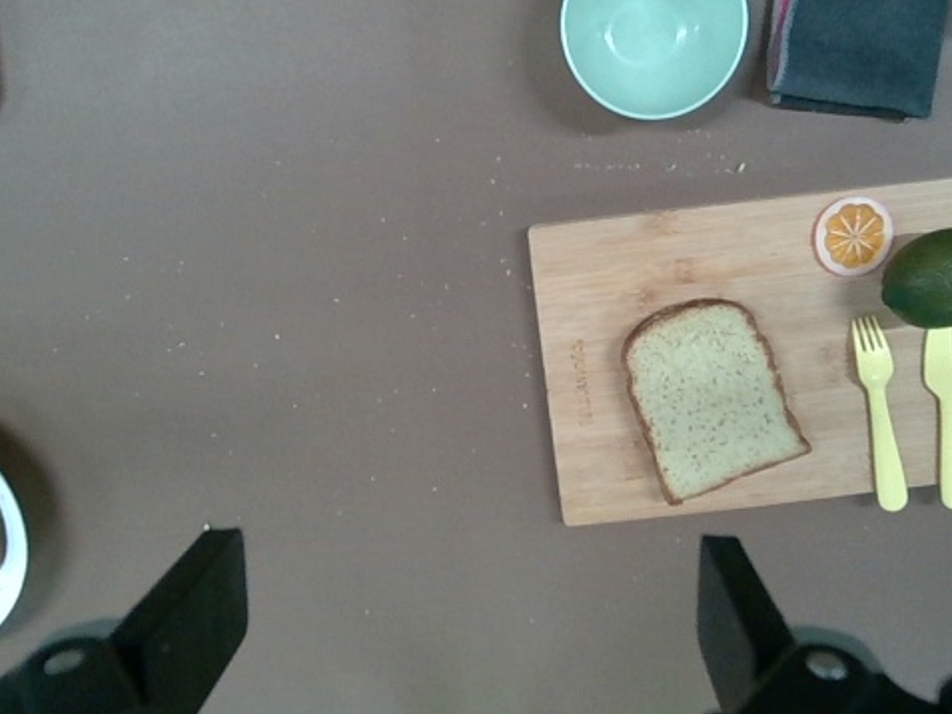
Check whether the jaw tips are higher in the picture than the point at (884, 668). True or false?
True.
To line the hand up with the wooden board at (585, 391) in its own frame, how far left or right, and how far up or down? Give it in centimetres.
To center the wooden board at (585, 391) on the tool axis, the gripper moves 5.7 centimetres to the right and 7.9 centimetres down.
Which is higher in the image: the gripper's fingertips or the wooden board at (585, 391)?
In the image, the wooden board at (585, 391) appears higher than the gripper's fingertips.
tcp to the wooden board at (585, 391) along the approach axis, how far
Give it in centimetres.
Only counting the approach direction, the wooden board is forward of the fingertip plane by 41.4 centimetres.
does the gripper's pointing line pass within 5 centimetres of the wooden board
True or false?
false
